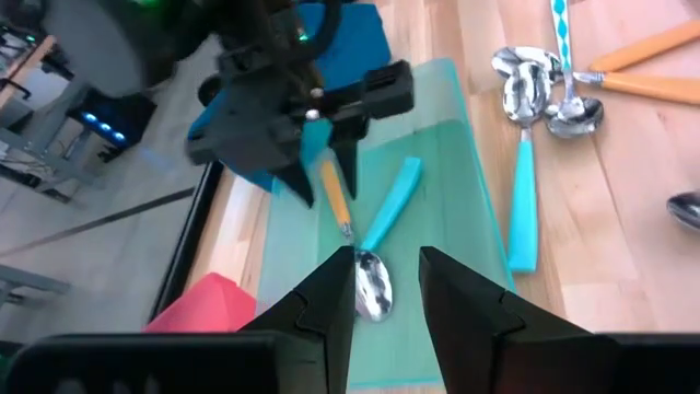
Which of the teal spoon at (391,199) or the point at (48,261) is the shorter distance from the camera?
A: the point at (48,261)
B: the teal spoon at (391,199)
B
Say the depth of the orange spoon at (333,197).
A: 0.17 meters
B: 0.37 meters
B
Which is nearer to us in this shot, the point at (146,316) or the point at (150,234)?
A: the point at (150,234)
B: the point at (146,316)
B
Give the depth of the point at (353,87) relative to the camera.
A: 0.25 meters
B: 0.37 meters
C: 0.18 meters
A
How far is the point at (547,146) from where the picture was taken?
A: 0.14 meters
B: 0.29 meters
B
Who's closer to the camera, the point at (46,279) or the point at (186,252)?
A: the point at (46,279)
B: the point at (186,252)
B
